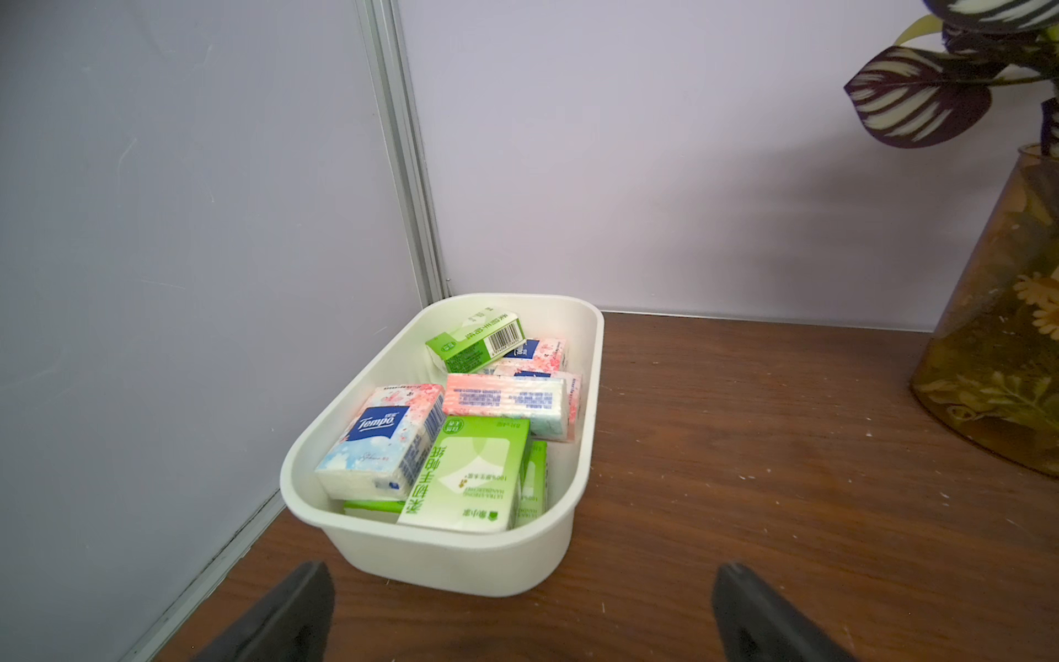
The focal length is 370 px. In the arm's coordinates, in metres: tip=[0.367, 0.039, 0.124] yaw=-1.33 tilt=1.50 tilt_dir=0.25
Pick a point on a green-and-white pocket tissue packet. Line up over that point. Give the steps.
Green-and-white pocket tissue packet: at (465, 495)
Spot straight below the gripper: below the picture
Gap right in the picture ≈ -0.035 m
Gap up in the picture ≈ 0.071 m
Picture right, in the arm's axes = (cos(yaw), sin(yaw)) = (cos(-1.33), sin(-1.33)) = (0.238, -0.971)
Picture up, in the arm's axes = (-sin(yaw), cos(yaw)) = (0.971, 0.238)
Move = gap right × picture right + gap up × picture up = -0.035 × (0.238, -0.971) + 0.071 × (0.971, 0.238) = (0.061, 0.051) m
New position = tip + move = (0.367, 0.039) + (0.061, 0.051) = (0.428, 0.090) m
Distance to move = √(0.061² + 0.051²) = 0.080 m
Lined up to begin with (within 0.02 m)? 0.080 ≥ 0.02, so no
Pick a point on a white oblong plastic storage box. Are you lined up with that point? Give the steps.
White oblong plastic storage box: at (483, 564)
Spot straight below the gripper: below the picture
Gap right in the picture ≈ -0.026 m
Gap up in the picture ≈ 0.050 m
Picture right, in the arm's axes = (cos(yaw), sin(yaw)) = (cos(-1.33), sin(-1.33)) = (0.238, -0.971)
Picture up, in the arm's axes = (-sin(yaw), cos(yaw)) = (0.971, 0.238)
Move = gap right × picture right + gap up × picture up = -0.026 × (0.238, -0.971) + 0.050 × (0.971, 0.238) = (0.042, 0.037) m
New position = tip + move = (0.367, 0.039) + (0.042, 0.037) = (0.409, 0.076) m
Distance to move = √(0.042² + 0.037²) = 0.056 m
Lined up (within 0.02 m)? 0.056 ≥ 0.02, so no
